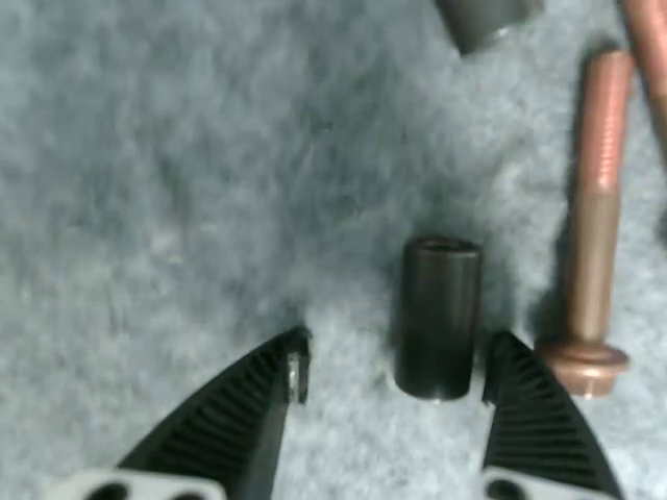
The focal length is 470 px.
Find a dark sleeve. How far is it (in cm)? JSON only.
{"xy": [438, 318], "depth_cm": 10.1}
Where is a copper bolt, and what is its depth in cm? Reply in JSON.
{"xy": [593, 230], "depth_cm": 10.2}
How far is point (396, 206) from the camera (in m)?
0.11
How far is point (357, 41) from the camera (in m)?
0.10
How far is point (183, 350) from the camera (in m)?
0.12
